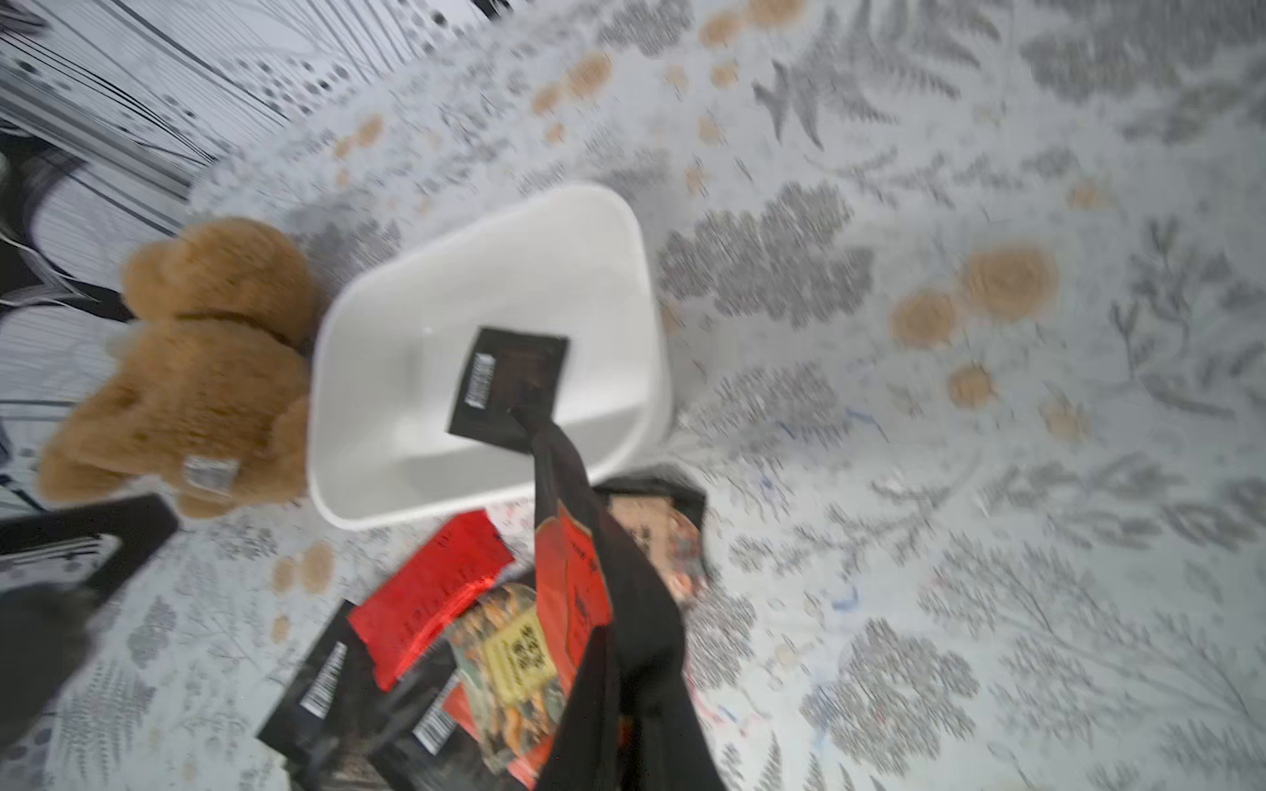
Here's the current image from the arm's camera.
1. distance from camera to the red-labelled sachet at column 450, row 569 (cm)?
28.1
2. Is the width of the red-labelled sachet at column 450, row 569 above 3 centimetres?
Yes.
